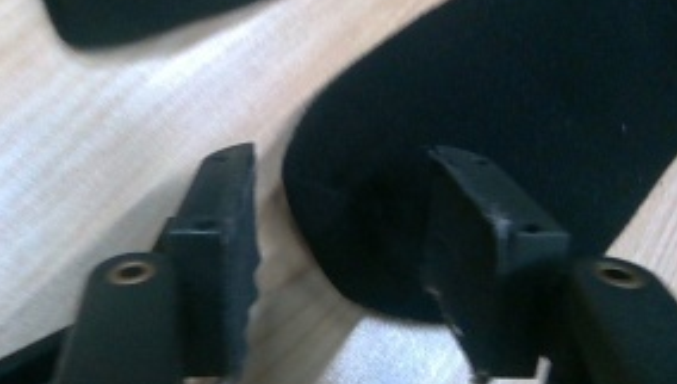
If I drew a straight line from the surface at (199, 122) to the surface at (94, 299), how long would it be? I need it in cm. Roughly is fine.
6 cm
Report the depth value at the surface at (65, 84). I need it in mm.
111 mm
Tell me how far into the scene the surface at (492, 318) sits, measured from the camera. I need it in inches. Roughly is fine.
3 in
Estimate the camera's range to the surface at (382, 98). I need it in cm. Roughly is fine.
14 cm
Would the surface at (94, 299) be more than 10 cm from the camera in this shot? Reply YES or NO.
NO
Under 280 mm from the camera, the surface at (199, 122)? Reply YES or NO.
YES
